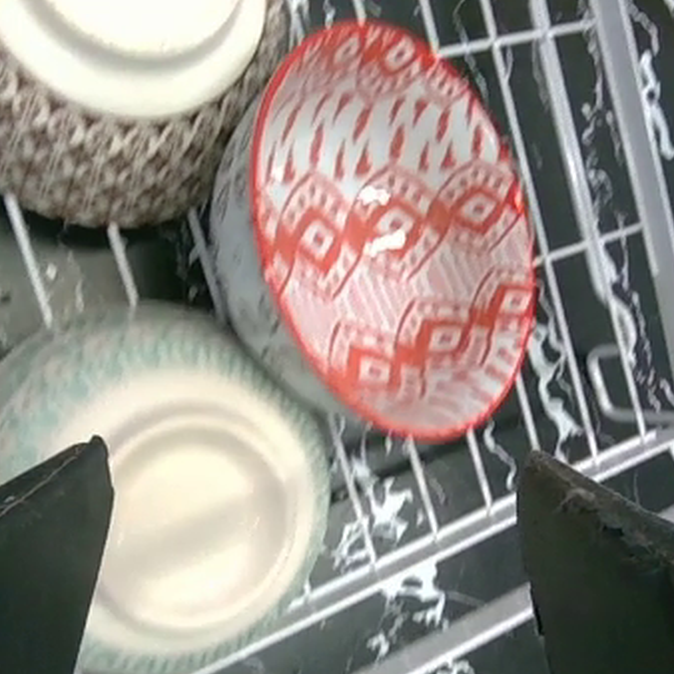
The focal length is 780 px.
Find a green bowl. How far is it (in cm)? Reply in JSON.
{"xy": [156, 485], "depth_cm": 18.5}
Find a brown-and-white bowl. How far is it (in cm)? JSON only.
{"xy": [84, 46], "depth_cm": 18.4}
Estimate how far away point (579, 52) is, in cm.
36.5
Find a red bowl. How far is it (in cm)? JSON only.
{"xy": [383, 228], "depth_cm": 27.2}
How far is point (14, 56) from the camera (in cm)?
18.4
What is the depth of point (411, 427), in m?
0.208
